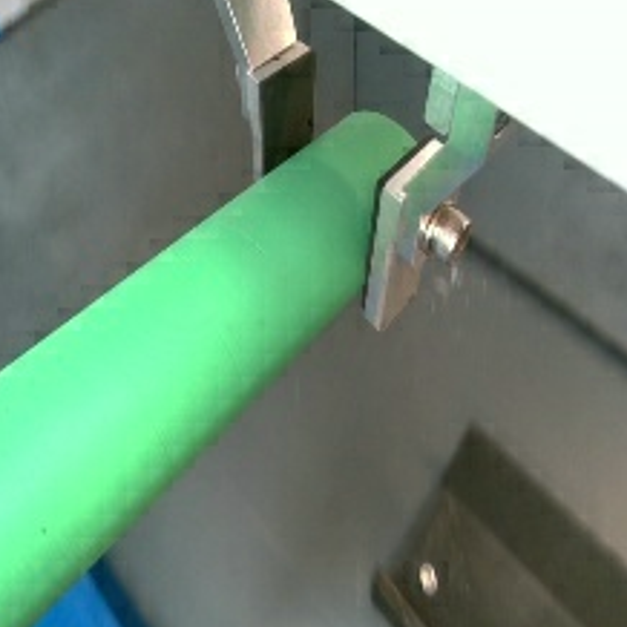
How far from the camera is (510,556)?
0.289 m

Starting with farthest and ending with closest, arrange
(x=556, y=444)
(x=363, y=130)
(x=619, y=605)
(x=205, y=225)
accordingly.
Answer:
(x=556, y=444), (x=619, y=605), (x=363, y=130), (x=205, y=225)

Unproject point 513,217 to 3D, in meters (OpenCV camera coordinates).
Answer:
(0.163, -0.059, 0.373)

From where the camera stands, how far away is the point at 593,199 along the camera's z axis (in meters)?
0.342

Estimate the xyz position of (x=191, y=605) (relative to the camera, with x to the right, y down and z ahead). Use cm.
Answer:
(-8.4, 15.1, 30.1)

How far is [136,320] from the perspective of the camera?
0.109m

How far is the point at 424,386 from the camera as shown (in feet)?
1.150

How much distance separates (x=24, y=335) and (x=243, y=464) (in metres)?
0.176

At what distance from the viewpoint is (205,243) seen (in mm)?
125

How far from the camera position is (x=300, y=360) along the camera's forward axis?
1.215 ft

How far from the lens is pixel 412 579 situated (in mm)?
289

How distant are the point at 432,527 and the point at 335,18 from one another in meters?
0.347

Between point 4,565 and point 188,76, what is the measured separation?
1.112 feet

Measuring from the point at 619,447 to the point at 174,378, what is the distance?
13.07 inches

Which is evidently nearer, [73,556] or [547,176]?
[73,556]

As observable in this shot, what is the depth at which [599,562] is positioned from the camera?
0.259 m

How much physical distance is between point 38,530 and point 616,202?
383 mm

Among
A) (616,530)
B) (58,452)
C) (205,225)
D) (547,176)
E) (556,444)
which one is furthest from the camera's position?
(547,176)

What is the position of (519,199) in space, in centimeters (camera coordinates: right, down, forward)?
(16.6, -6.9, 37.0)

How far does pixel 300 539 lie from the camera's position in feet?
1.026

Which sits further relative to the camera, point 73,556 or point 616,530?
point 616,530

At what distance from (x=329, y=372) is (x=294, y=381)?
0.093 feet

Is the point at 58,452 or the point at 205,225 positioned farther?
the point at 205,225
